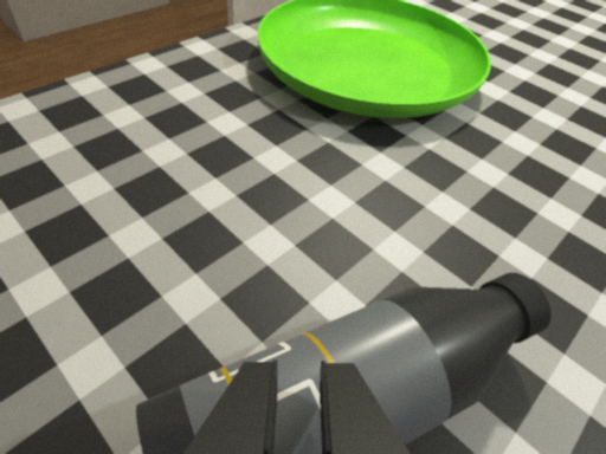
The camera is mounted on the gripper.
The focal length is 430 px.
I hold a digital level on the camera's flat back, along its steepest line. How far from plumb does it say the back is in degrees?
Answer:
49 degrees
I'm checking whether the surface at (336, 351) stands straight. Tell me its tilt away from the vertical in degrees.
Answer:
75 degrees
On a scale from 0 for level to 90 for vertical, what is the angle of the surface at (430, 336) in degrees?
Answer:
7 degrees
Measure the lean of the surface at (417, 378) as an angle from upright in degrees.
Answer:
60 degrees
